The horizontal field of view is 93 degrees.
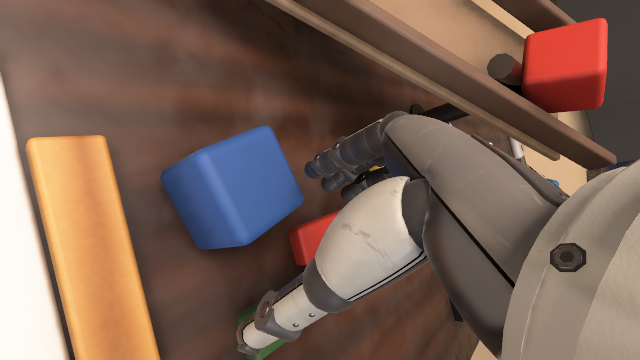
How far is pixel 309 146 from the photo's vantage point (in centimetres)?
28.7

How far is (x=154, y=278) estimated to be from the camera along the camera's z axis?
0.561ft

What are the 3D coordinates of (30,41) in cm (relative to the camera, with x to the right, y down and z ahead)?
(-14.4, -6.9, 15.2)

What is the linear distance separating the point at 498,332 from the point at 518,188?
2.8 centimetres

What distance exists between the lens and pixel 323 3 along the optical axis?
8.35 inches

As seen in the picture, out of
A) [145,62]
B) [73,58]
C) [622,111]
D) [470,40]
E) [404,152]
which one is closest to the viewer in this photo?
[404,152]

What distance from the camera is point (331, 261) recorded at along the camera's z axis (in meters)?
0.086

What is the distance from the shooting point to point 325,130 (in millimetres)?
309

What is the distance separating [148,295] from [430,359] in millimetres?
338

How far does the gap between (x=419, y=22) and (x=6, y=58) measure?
27.7 cm

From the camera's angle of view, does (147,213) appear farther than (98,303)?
Yes

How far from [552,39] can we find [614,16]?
4.045 ft

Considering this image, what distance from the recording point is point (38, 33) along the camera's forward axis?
6.11 inches

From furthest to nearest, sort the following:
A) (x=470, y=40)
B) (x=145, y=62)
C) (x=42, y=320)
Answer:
(x=470, y=40), (x=145, y=62), (x=42, y=320)

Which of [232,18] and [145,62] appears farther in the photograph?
[232,18]

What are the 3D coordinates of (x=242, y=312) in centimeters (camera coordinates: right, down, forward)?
(-5.1, 8.6, 20.0)

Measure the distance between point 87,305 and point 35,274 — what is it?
0.025 meters

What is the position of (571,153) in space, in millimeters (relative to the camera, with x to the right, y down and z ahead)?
(247, -26, 301)

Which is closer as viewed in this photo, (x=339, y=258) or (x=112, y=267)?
(x=339, y=258)

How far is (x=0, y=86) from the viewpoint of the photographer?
5.39 inches

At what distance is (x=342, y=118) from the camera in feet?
1.100

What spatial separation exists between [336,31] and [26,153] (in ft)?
0.642

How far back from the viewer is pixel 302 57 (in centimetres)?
30.6
